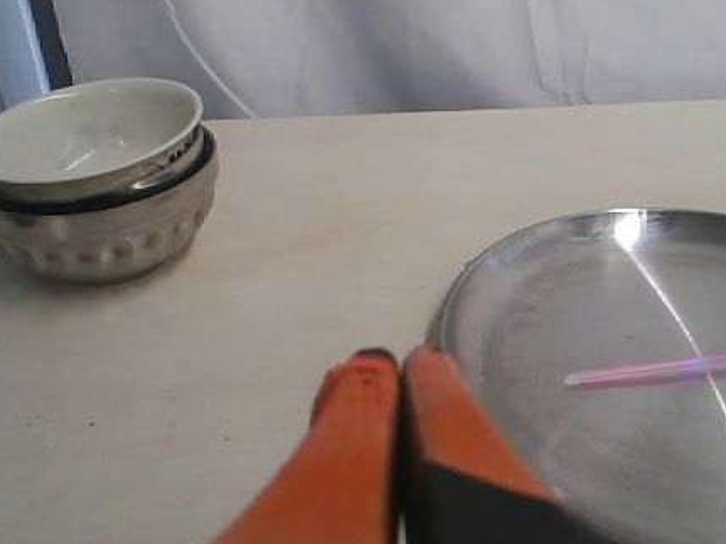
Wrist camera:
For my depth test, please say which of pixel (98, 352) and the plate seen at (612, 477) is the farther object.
pixel (98, 352)
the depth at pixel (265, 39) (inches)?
28.9
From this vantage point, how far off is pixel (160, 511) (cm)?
35.6
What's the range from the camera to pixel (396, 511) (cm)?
10.3
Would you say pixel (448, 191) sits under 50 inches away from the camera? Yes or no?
yes
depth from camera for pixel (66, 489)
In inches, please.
14.5
